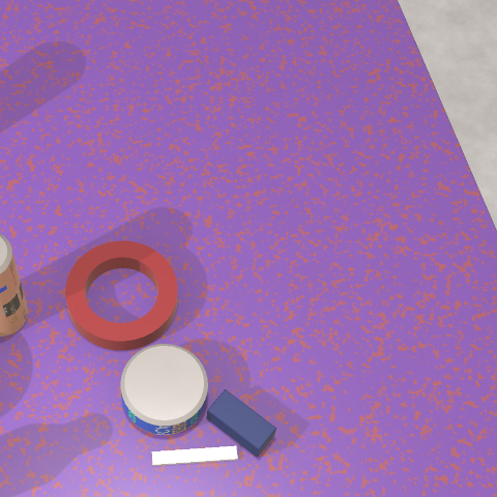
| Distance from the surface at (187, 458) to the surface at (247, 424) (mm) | 67 |
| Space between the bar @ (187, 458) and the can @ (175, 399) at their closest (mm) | 16 |
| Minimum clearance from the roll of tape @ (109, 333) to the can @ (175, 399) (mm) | 14 |
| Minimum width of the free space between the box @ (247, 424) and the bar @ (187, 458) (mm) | 4 |
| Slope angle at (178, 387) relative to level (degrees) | 0 |
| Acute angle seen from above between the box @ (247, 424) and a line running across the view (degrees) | 37 |
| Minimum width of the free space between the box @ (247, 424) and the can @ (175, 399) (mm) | 6 |
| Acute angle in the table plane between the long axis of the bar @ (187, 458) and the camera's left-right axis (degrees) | 7 |
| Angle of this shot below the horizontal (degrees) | 60 |
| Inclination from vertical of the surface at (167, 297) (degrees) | 90 |
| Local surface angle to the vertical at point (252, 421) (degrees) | 90 |
